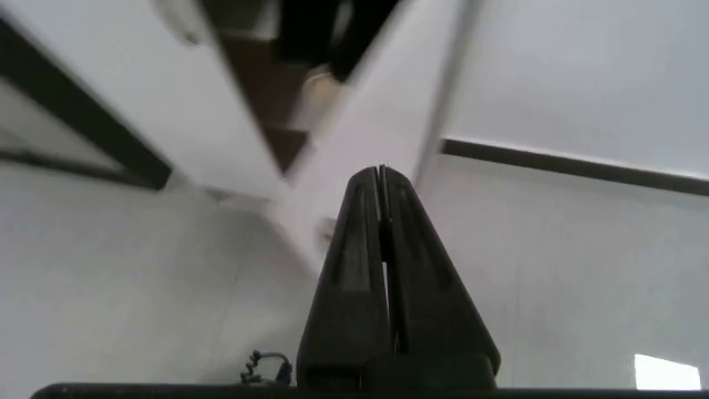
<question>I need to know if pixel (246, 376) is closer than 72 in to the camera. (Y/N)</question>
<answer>Y</answer>
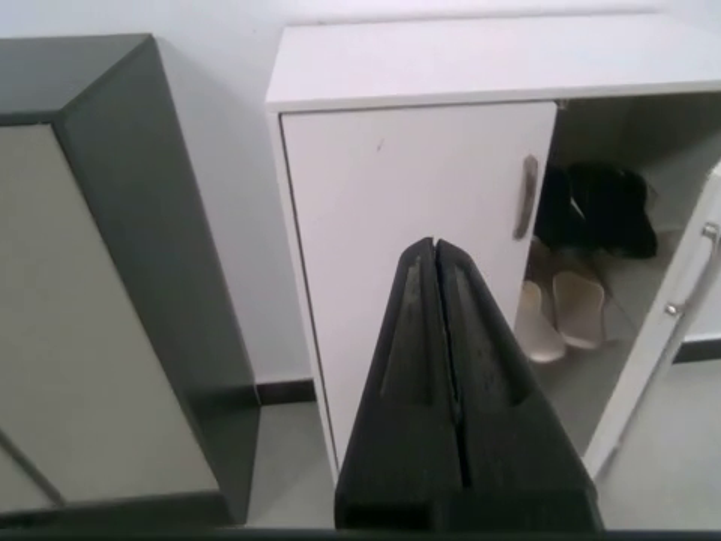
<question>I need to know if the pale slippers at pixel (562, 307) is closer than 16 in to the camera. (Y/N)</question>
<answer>N</answer>
